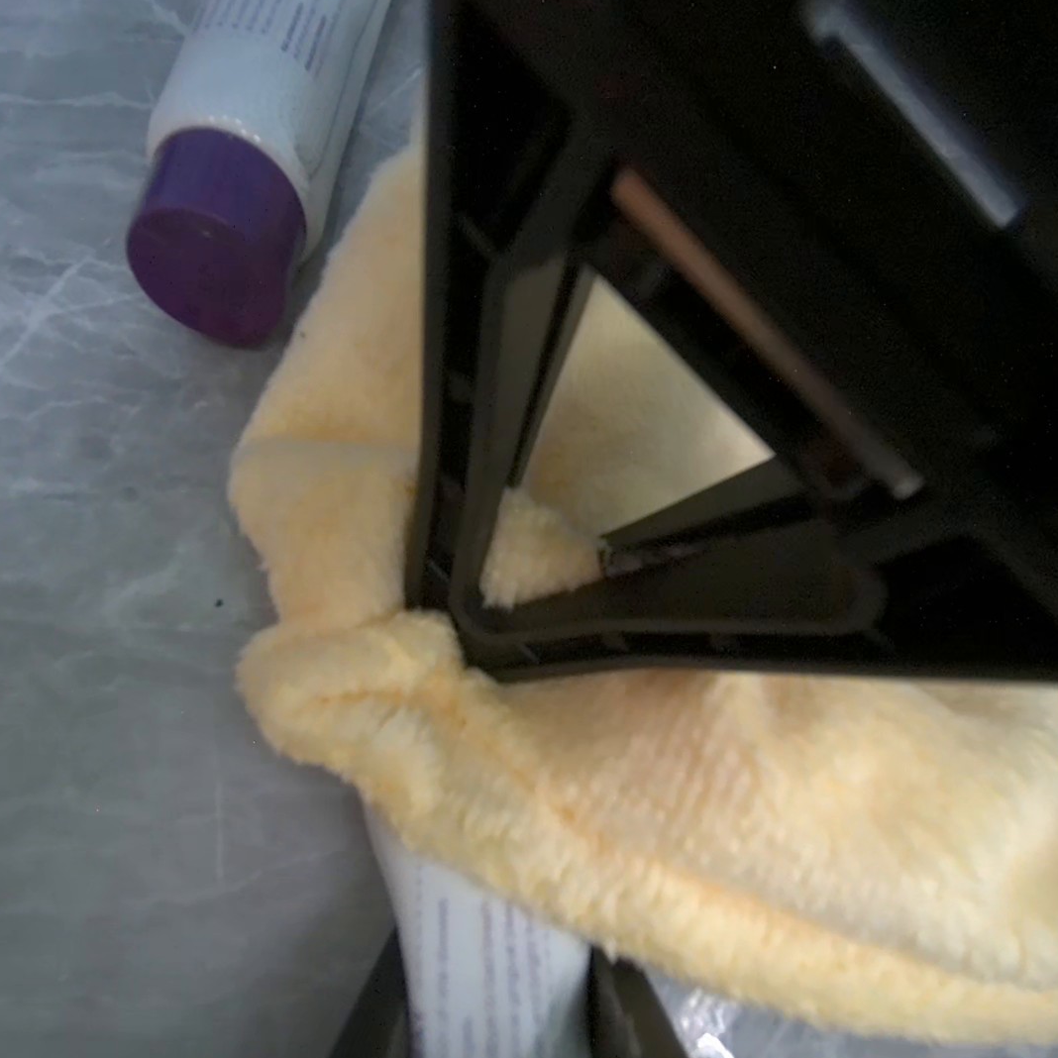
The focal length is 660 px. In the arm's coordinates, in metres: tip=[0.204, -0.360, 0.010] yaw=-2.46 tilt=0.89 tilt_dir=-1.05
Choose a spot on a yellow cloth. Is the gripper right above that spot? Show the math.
Yellow cloth: pixel (761, 817)
Going straight down, the gripper lands at: (516, 956)
Gap right in the image ≈ 0.024 m
Gap up in the image ≈ 0.015 m
Image right, in the arm's axes = (cos(yaw), sin(yaw)) = (cos(-2.46), sin(-2.46)) = (-0.777, -0.630)
Image up, in the arm's axes = (-sin(yaw), cos(yaw)) = (0.630, -0.777)
Move = gap right · image right + gap up · image up = 0.024 · (-0.777, -0.630) + 0.015 · (0.630, -0.777) = (-0.009, -0.027) m
Target = tip + move = (0.204, -0.360) + (-0.009, -0.027) = (0.195, -0.387) m
Length of the move = √((-0.009)² + (-0.027)²) = 0.028 m
Lined up (within 0.02 m)? 0.028 ≥ 0.02, so no
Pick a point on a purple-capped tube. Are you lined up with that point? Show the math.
Purple-capped tube: pixel (219, 234)
Going straight down, the gripper lands at: (516, 956)
Gap right in the image ≈ -0.052 m
Gap up in the image ≈ 0.101 m
Image right, in the arm's axes = (cos(yaw), sin(yaw)) = (cos(-2.46), sin(-2.46)) = (-0.777, -0.630)
Image up, in the arm's axes = (-sin(yaw), cos(yaw)) = (0.630, -0.777)
Move = gap right · image right + gap up · image up = -0.052 · (-0.777, -0.630) + 0.101 · (0.630, -0.777) = (0.104, -0.046) m
Target = tip + move = (0.204, -0.360) + (0.104, -0.046) = (0.308, -0.406) m
Length of the move = √(0.104² + (-0.046)²) = 0.114 m
Lined up (within 0.02 m)? 0.114 ≥ 0.02, so no
